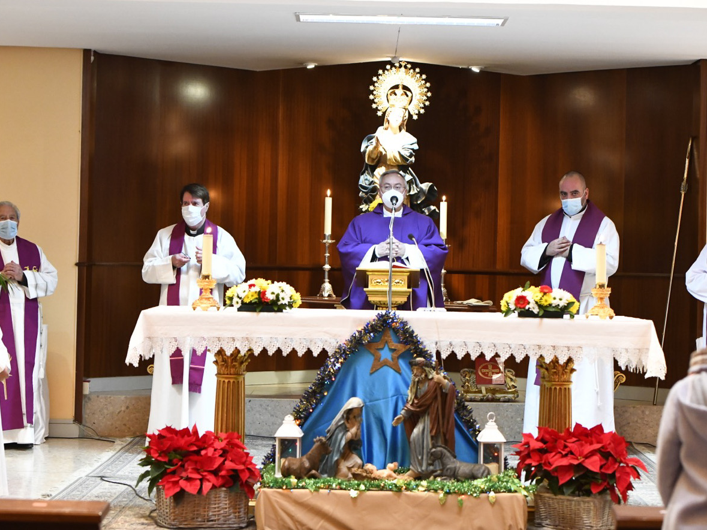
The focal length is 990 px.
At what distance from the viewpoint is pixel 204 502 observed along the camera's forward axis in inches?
208

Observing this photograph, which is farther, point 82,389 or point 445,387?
point 82,389

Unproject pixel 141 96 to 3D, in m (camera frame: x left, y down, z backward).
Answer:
(1.90, -1.51, -8.83)

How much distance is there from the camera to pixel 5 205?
7.83 m

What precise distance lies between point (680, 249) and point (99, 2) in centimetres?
519

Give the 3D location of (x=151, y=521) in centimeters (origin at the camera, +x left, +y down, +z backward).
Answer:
(112, 142, -547)

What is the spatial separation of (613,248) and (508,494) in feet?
10.5

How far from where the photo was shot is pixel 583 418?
7.55 m

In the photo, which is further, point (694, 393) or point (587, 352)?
point (587, 352)

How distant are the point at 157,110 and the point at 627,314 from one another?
4.61 m

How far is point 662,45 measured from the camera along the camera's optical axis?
7869mm

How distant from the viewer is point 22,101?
8373mm

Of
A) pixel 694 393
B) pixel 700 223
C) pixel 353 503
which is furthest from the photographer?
pixel 700 223

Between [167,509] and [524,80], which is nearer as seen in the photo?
[167,509]

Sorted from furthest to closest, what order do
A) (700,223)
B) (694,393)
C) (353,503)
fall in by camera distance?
(700,223) > (353,503) > (694,393)

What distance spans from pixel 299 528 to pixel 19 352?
3.66m

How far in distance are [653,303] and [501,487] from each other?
4.06 meters

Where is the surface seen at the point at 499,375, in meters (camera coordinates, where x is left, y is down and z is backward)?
(-1.23, 0.93, -8.29)

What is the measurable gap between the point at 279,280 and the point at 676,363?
3.72m

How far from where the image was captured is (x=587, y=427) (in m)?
7.59

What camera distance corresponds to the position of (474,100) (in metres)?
9.27

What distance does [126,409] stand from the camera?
328 inches

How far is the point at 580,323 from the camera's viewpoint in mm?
5514
